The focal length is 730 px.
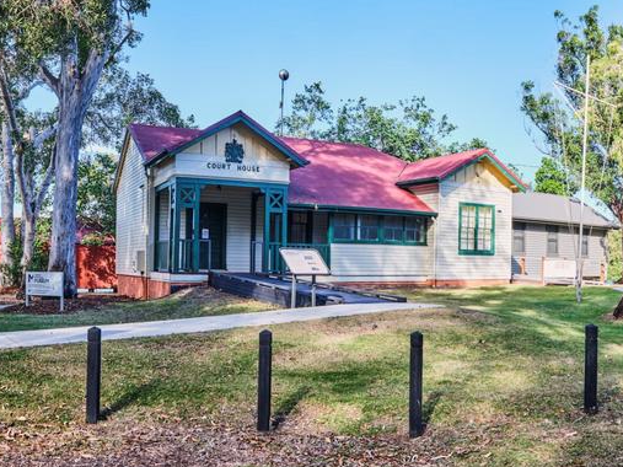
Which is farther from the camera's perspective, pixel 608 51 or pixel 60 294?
pixel 608 51

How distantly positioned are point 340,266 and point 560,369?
15.4 metres

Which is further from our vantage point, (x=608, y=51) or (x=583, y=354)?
(x=608, y=51)

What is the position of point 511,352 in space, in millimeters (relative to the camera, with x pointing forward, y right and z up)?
(11006, 2986, -1767)

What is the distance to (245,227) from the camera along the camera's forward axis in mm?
24222

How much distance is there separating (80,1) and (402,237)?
645 inches

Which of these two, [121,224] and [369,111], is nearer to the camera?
[121,224]

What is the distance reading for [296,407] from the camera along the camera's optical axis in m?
8.67

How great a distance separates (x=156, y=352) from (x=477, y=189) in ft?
64.4

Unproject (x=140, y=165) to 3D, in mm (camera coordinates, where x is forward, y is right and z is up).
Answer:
(24415, -5812, 2319)

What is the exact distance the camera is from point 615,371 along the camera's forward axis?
1018 cm

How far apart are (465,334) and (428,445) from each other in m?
4.42

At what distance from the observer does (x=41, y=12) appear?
12744mm

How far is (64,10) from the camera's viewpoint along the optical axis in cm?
1264

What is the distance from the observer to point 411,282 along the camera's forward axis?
2692 centimetres

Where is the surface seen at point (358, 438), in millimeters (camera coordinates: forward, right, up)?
(7870, 497, -2191)

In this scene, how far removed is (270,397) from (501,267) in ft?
72.7

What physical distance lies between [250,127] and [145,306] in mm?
6534

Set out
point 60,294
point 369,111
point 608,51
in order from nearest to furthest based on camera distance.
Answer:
point 60,294 → point 608,51 → point 369,111

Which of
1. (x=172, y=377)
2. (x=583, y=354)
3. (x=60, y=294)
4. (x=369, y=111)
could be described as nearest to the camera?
(x=172, y=377)

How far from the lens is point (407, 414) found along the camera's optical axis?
8.48m

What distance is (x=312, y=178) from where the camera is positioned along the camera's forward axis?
26.4m

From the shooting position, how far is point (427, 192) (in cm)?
2753
